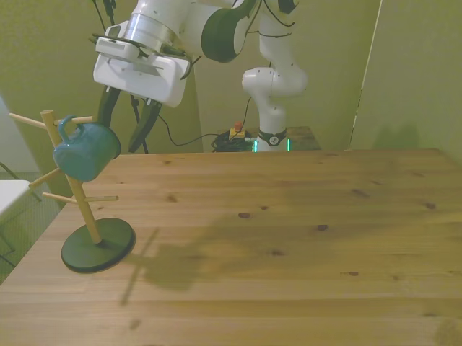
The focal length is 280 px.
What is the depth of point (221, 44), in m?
0.527
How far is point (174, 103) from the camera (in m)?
0.481
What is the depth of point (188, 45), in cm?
56.2
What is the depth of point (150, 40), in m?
0.473
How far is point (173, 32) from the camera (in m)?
0.506
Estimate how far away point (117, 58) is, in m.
0.522
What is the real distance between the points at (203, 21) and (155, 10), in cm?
9.2
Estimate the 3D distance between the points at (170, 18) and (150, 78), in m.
0.109
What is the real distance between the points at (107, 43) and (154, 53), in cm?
10.8
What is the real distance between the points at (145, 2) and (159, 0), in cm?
2.5
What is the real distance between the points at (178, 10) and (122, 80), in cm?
15.6
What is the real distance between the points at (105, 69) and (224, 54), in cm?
22.5
